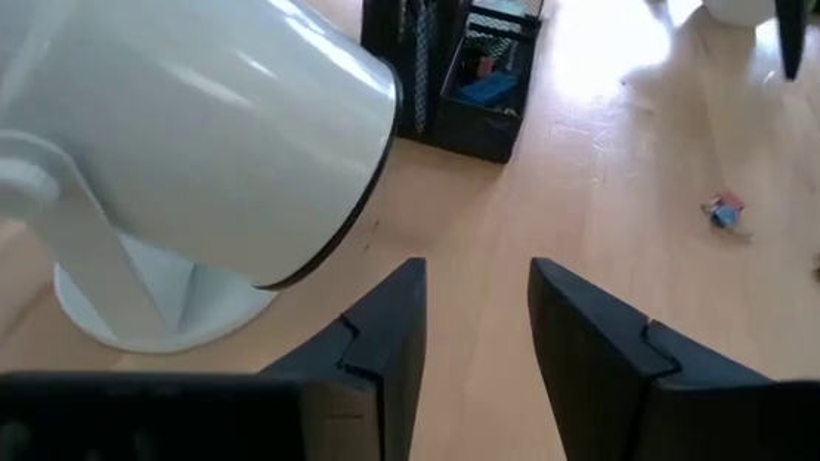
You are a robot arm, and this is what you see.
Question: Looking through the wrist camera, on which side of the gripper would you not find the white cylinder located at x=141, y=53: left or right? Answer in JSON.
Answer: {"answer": "right"}

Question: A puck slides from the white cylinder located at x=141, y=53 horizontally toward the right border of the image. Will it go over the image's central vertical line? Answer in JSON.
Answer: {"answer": "yes"}

